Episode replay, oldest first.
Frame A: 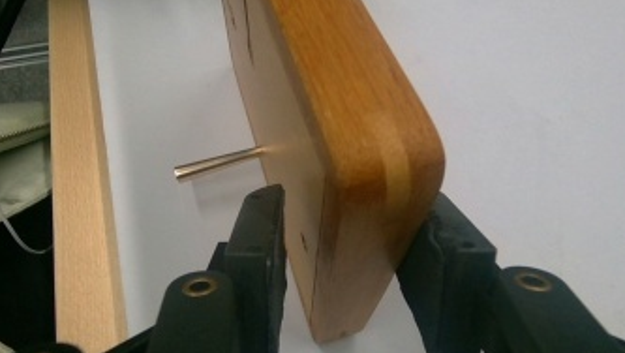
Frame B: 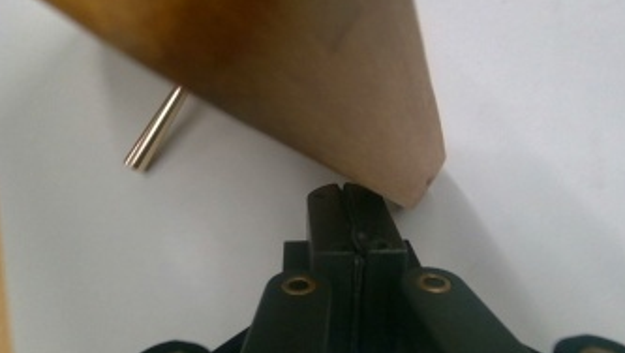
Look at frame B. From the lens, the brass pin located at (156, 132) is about 6.1 inches away.
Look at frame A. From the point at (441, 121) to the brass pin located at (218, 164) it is 5.0 inches.
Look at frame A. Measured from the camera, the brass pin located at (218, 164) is 8.0 inches away.
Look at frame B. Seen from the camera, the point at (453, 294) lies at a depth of 2.6 inches.
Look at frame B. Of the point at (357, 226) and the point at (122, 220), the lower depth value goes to the point at (357, 226).
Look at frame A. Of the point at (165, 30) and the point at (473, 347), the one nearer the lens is the point at (473, 347).
